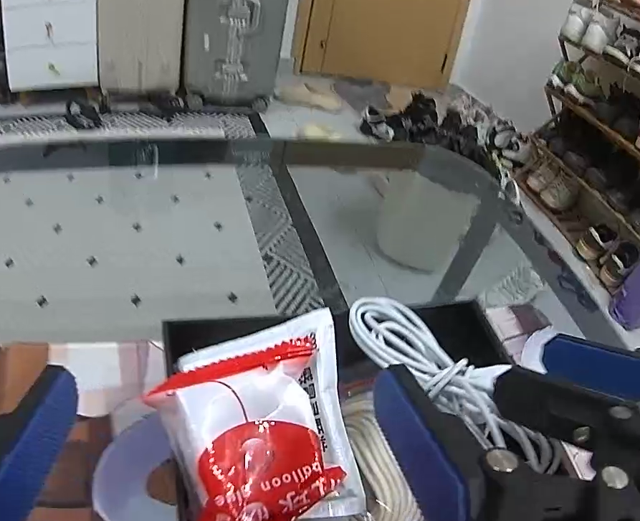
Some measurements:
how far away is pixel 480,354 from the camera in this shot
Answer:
0.8 ft from the camera.
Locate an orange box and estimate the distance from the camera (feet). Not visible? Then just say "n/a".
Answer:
n/a
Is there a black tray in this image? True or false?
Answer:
true
